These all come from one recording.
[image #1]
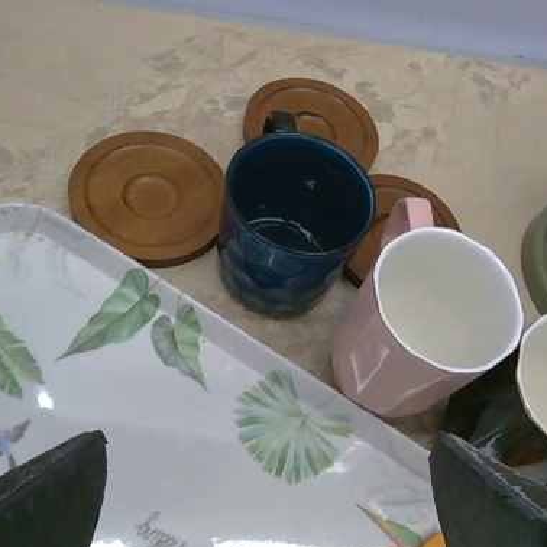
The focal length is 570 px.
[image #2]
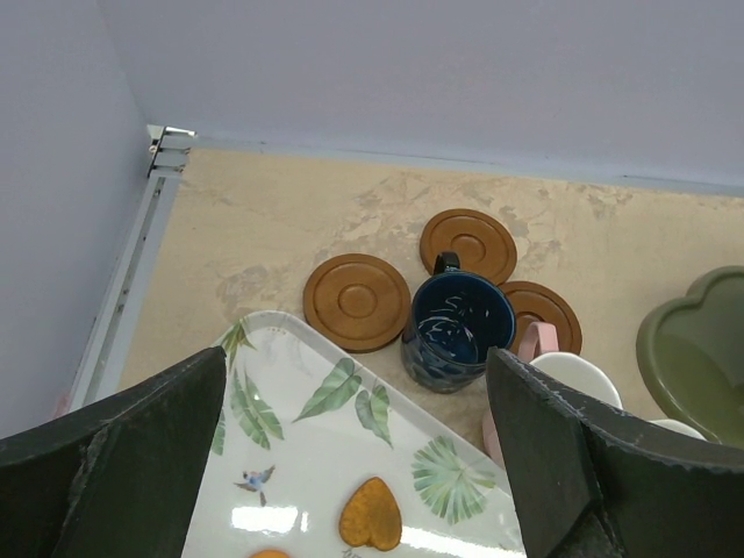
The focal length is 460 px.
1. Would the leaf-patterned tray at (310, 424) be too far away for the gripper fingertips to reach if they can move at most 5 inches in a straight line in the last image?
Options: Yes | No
Yes
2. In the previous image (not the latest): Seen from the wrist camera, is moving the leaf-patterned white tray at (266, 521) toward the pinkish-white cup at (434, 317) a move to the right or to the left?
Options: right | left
right
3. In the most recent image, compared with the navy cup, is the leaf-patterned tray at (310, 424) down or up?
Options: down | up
down
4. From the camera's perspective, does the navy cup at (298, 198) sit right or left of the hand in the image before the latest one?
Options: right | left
right
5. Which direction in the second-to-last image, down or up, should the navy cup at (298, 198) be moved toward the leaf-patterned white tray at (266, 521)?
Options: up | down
down
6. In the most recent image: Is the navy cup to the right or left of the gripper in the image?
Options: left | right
right
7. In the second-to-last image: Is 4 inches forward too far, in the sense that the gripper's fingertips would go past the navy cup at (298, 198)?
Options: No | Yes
No
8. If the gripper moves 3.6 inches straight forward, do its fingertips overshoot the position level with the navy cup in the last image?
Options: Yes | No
No
